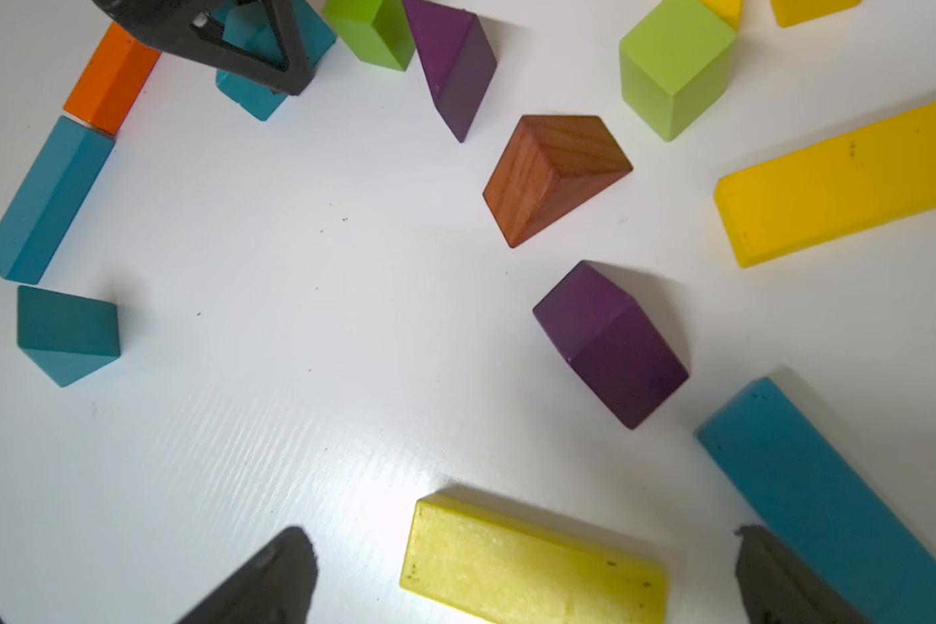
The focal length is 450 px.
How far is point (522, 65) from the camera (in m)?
0.210
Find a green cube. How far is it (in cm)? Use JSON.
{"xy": [673, 62], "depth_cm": 15.9}
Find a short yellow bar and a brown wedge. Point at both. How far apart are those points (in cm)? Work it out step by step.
Short yellow bar: at (534, 590), depth ~ 15.0 cm
Brown wedge: at (553, 178), depth ~ 16.2 cm
Difference in the image plane ~ 13.2 cm
Depth difference = 16.2 - 15.0 = 1.2 cm
Straight-line distance = sqrt(difference in the image plane**2 + depth difference**2) = sqrt(13.2**2 + 1.2**2) = 13.3 cm
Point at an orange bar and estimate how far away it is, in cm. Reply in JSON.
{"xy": [112, 81], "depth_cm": 26.0}
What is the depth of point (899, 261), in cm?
15.5
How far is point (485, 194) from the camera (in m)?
0.196
